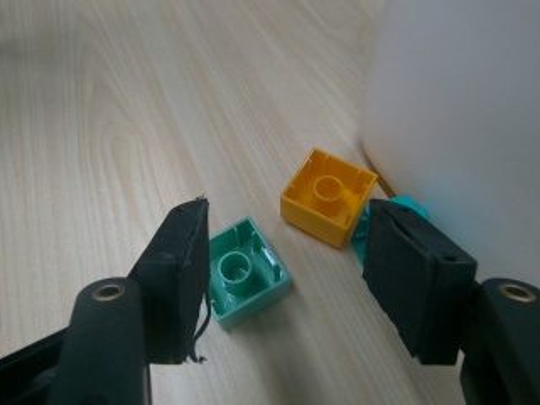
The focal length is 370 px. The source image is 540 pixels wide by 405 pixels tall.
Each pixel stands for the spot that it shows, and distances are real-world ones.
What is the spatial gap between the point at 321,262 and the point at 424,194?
0.052 metres

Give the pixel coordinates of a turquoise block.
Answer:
(405, 206)

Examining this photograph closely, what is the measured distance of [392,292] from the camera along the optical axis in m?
0.077

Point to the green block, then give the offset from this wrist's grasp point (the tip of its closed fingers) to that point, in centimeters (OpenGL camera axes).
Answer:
(247, 272), offset (-1.3, -2.0, -2.8)

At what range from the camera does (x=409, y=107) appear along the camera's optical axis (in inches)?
5.33

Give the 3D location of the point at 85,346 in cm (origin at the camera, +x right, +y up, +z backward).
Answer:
(-2.9, -2.2, -5.5)

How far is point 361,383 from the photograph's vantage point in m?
0.140

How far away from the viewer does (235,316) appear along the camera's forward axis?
0.452 feet

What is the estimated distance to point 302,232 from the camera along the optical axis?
173 mm

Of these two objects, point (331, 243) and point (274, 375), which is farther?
point (331, 243)

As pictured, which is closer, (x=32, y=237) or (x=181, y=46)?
(x=32, y=237)

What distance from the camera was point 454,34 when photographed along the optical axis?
0.338ft

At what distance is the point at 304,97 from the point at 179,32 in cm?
10.8

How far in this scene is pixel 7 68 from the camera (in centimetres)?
24.0

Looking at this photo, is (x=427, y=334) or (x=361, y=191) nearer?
(x=427, y=334)

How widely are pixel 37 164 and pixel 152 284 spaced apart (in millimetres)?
169

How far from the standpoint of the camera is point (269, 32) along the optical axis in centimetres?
25.2

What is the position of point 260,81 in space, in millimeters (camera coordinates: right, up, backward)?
(-6, 75, -227)

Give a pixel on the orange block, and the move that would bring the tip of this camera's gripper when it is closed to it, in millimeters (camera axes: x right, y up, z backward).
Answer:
(326, 196), offset (21, 9, -54)

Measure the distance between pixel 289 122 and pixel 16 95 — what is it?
175 millimetres
